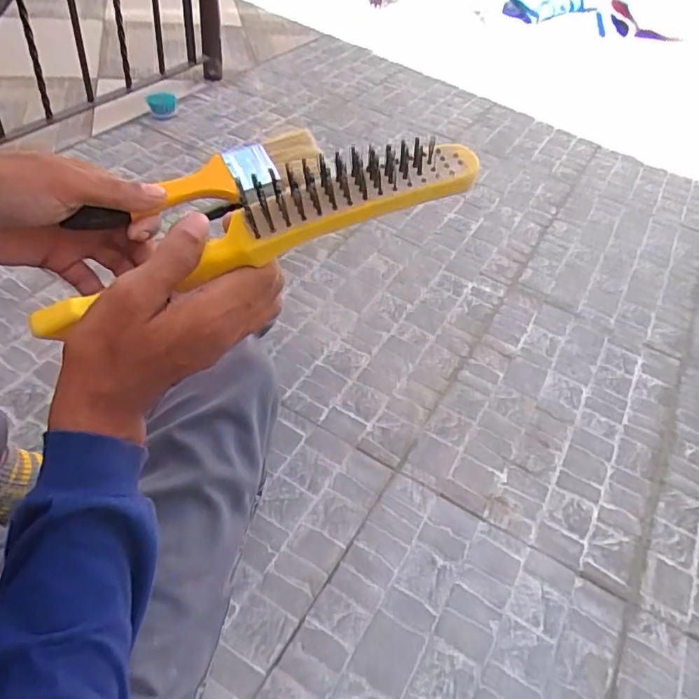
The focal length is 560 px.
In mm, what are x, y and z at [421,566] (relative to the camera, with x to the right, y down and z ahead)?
(81, 244, 628)

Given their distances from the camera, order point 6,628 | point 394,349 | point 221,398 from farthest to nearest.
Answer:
1. point 394,349
2. point 221,398
3. point 6,628

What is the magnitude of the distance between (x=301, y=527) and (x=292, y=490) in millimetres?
49

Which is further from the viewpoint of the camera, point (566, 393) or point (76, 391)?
point (566, 393)

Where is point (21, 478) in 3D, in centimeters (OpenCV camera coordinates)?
(-30.3, 11.9, 51.6)

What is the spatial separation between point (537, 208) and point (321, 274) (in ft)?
1.642

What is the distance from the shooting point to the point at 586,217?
45.01 inches

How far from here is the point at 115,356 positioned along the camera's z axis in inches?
11.18

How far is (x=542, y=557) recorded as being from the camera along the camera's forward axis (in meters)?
0.645

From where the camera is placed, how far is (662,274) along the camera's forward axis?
104.4cm

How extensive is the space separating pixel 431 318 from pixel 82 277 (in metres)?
0.602

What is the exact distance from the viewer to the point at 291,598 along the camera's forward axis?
23.26 inches

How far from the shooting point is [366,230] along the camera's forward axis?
103.2 cm

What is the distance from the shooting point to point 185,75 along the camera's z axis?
1.370 metres

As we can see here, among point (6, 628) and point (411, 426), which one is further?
point (411, 426)

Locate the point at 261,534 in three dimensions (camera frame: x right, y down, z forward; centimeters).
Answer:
(-9.9, 20.9, 63.1)

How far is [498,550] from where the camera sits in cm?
64.9

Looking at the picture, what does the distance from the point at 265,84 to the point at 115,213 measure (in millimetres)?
1274

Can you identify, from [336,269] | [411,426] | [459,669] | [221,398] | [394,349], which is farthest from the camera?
[336,269]

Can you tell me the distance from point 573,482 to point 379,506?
0.843 ft

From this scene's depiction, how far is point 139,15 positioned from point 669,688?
175.6 cm

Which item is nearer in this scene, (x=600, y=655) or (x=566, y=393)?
(x=600, y=655)

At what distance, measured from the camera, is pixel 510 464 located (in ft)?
2.395
